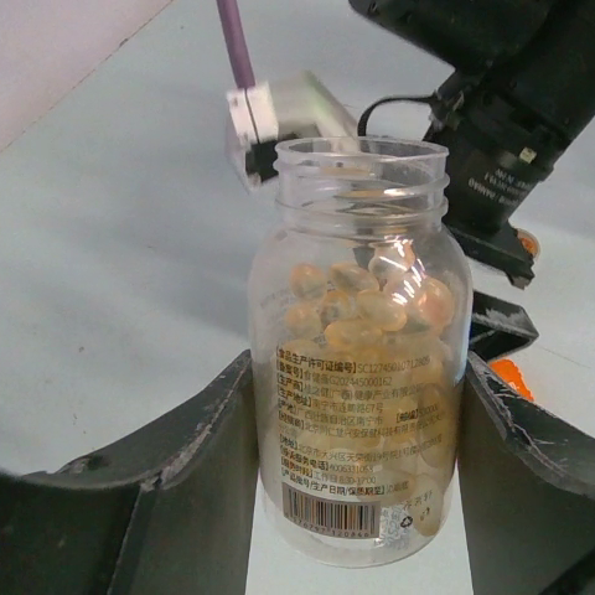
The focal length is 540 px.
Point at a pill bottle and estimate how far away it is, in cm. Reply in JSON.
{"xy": [358, 282], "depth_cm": 10.1}
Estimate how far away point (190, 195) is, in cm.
50.3
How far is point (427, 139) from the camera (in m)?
0.253
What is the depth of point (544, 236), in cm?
44.3
